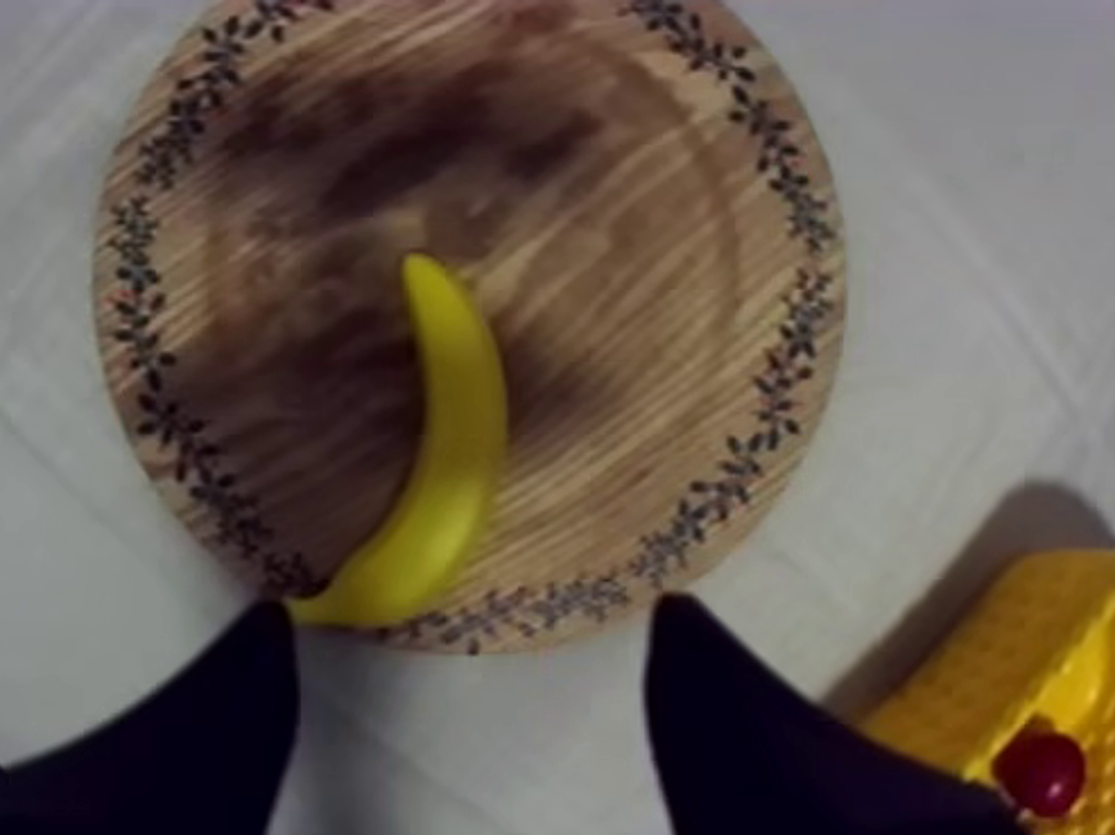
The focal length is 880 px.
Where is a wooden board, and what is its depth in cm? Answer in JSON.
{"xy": [557, 141], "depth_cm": 33.6}
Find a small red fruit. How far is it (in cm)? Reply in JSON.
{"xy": [1039, 765], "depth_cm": 36.5}
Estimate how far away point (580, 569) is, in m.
0.344
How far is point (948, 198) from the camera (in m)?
0.357
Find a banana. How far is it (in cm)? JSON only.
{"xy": [399, 571], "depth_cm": 30.9}
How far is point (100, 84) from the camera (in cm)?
31.4
